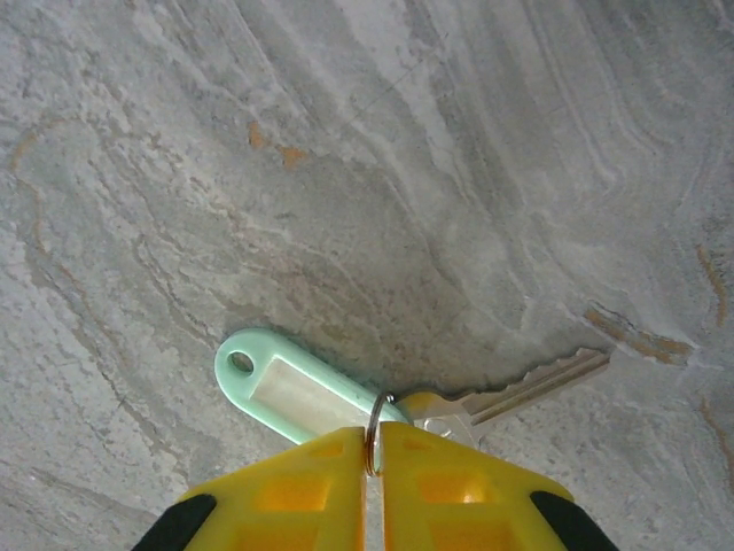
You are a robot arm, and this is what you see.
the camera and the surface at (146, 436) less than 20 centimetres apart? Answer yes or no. yes
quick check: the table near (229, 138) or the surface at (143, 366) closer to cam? the table near (229, 138)
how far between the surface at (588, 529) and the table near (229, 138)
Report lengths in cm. 8.4 centimetres
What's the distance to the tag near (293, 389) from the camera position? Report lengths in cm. 10.1 centimetres
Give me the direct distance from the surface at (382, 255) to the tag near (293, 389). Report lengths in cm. 3.8 centimetres
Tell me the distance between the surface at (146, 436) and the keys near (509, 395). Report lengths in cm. 9.1 centimetres
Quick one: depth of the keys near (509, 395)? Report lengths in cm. 9.8 centimetres
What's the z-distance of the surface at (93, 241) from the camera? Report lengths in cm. 9.5 centimetres
